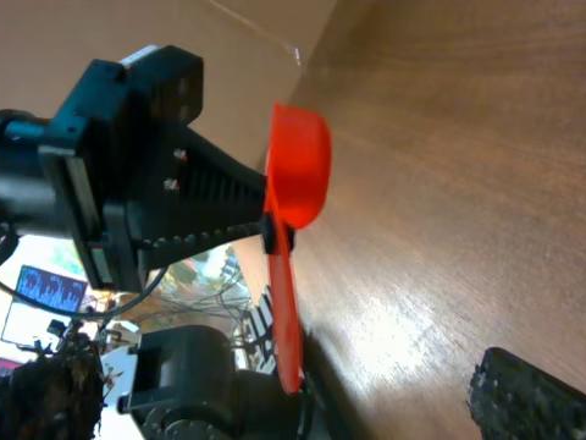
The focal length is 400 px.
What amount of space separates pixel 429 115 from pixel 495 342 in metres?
0.23

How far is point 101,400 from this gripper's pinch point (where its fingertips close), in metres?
0.05

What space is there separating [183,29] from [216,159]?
2.085ft

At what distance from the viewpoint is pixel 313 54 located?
2.562 ft

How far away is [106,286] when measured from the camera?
202 millimetres

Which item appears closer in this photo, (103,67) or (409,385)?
(103,67)

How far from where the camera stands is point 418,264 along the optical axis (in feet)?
1.09

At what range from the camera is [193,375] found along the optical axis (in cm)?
28.4

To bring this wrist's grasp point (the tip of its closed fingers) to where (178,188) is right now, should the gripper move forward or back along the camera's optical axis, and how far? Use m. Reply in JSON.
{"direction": "forward", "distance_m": 0.085}

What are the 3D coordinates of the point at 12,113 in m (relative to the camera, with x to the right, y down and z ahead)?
(-0.126, -0.048, 0.177)

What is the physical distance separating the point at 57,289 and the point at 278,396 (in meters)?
2.15

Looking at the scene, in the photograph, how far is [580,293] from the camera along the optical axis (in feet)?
0.71

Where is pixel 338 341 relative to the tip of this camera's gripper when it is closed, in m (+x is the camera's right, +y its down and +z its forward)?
(0.045, 0.084, 0.294)

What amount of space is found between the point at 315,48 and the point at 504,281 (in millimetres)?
657

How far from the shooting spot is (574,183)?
24.0cm

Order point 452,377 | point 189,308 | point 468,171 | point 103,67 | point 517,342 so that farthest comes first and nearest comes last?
1. point 189,308
2. point 468,171
3. point 452,377
4. point 517,342
5. point 103,67

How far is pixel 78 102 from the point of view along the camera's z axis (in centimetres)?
15.8

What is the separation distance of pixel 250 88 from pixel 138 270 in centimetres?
65.9

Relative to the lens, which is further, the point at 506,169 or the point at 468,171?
the point at 468,171

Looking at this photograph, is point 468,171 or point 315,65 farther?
point 315,65

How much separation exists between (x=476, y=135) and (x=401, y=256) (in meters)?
0.12

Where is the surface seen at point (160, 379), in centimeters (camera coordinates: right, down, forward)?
(-9.4, 11.3, 28.1)

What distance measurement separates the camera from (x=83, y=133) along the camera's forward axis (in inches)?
5.91

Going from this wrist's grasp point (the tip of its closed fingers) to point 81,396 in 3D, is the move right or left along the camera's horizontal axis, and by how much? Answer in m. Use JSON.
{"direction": "left", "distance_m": 0.046}

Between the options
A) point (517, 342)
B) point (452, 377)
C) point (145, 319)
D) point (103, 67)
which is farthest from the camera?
point (145, 319)

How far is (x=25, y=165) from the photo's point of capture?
0.16 meters

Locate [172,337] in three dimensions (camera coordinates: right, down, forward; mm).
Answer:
(-95, 93, 312)
